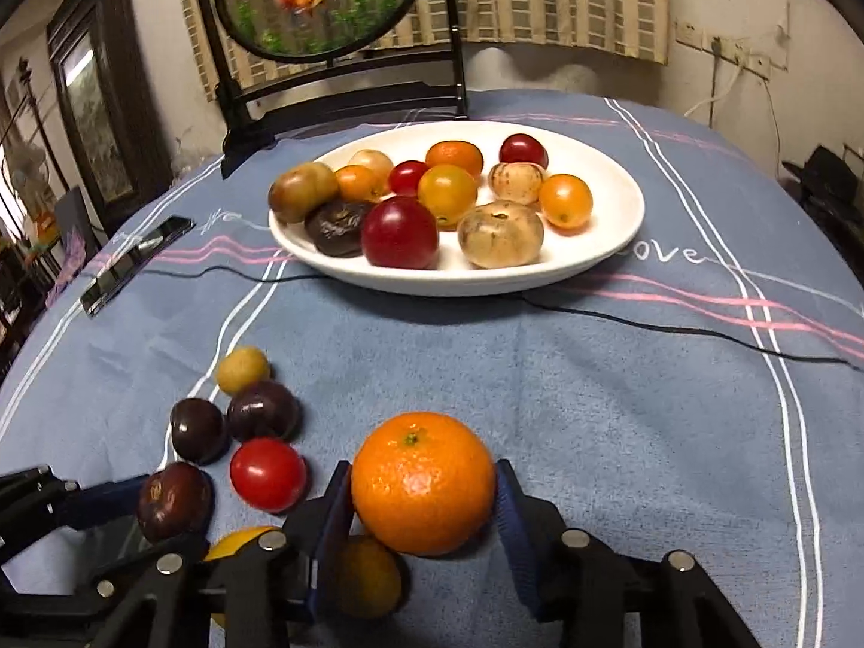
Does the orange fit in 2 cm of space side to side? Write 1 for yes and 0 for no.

0

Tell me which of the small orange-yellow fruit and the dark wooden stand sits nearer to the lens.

small orange-yellow fruit

